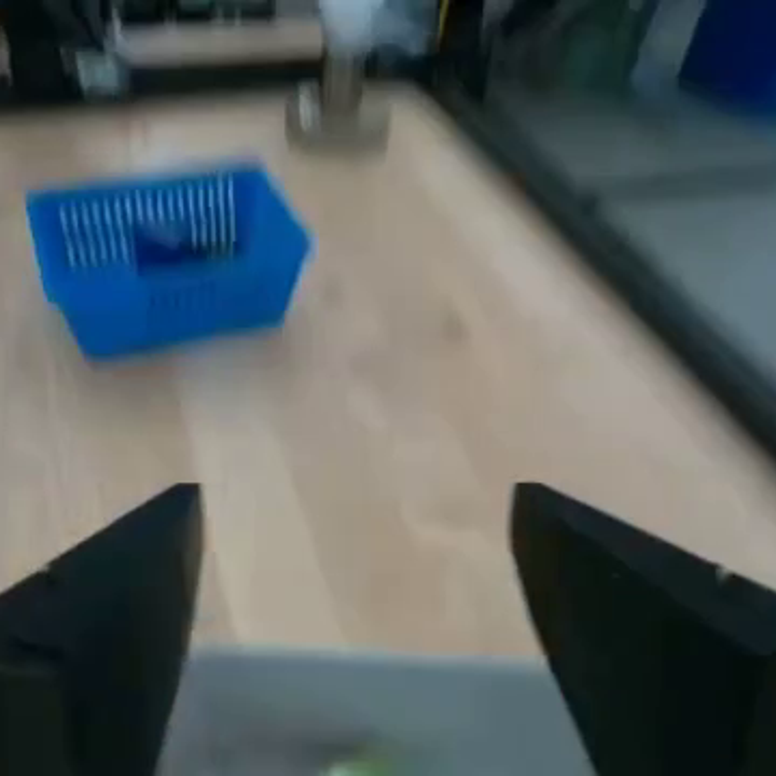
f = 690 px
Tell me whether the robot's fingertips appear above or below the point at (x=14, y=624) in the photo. above
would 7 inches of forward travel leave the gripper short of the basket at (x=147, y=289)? yes
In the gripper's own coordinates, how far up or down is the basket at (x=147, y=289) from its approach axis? down by 1.0 inches
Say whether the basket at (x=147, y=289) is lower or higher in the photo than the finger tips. higher
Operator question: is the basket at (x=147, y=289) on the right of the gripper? no
